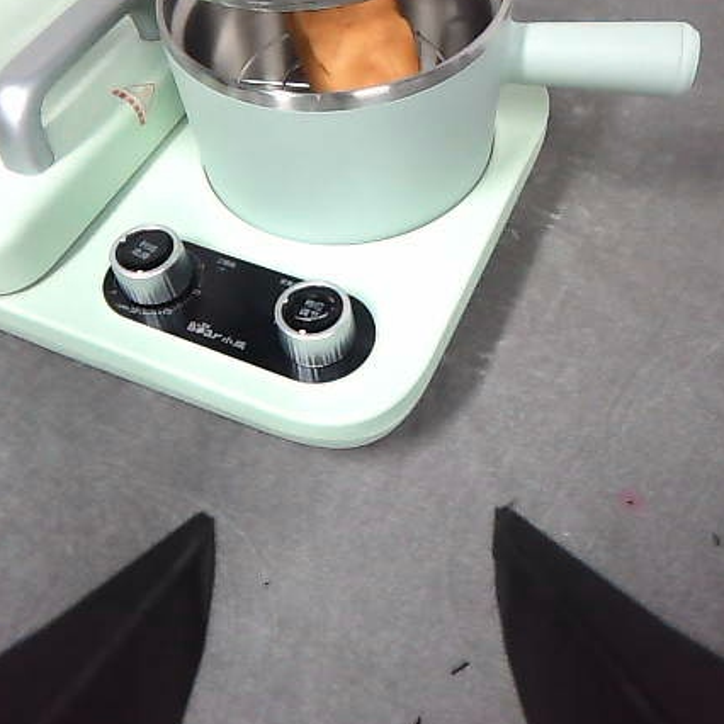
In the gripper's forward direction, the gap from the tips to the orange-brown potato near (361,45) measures 24.7 cm.
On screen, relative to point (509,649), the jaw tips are higher.
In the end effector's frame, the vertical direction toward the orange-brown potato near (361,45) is up.
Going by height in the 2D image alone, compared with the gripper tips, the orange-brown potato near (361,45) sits higher.
